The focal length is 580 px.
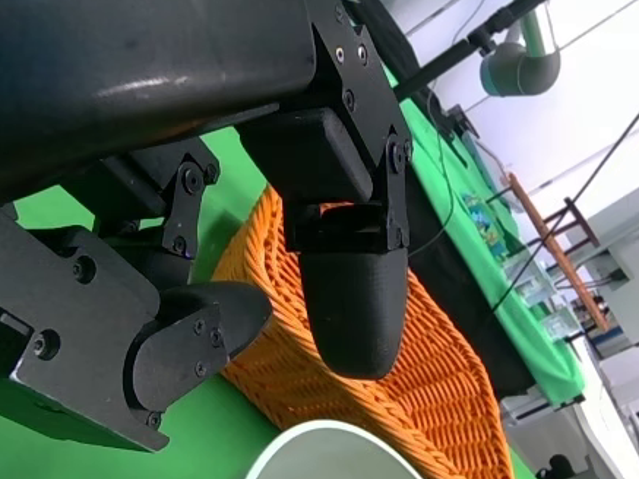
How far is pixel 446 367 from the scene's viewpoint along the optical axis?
20.42 inches

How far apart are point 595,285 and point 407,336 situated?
119.3cm

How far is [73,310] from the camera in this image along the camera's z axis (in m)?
0.086

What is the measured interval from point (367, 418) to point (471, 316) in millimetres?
716

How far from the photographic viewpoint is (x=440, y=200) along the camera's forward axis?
93.2cm

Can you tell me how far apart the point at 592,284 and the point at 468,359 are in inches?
46.15

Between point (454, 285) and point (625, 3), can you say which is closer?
point (454, 285)

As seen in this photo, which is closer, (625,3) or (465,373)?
(465,373)

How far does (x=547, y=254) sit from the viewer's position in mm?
1093

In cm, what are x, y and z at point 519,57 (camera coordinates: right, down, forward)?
(50.3, -45.6, 142.2)

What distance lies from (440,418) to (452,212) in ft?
1.657

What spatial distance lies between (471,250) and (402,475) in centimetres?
72.6

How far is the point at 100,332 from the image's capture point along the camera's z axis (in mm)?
90

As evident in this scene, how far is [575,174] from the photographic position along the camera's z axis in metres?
1.991

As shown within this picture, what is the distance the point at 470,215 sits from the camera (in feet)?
3.373

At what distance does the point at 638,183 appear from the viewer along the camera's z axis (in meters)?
1.949

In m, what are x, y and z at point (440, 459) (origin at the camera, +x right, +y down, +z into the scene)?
(0.074, 0.135, 0.346)

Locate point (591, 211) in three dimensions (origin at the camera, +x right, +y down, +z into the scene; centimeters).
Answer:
(96.8, -10.1, 200.8)

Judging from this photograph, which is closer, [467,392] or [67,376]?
[67,376]

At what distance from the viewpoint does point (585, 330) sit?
1132 mm

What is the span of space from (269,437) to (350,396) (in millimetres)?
88

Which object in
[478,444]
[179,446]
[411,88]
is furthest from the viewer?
[411,88]

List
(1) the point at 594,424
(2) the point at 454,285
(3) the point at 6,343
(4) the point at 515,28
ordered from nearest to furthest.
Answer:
(3) the point at 6,343
(2) the point at 454,285
(1) the point at 594,424
(4) the point at 515,28
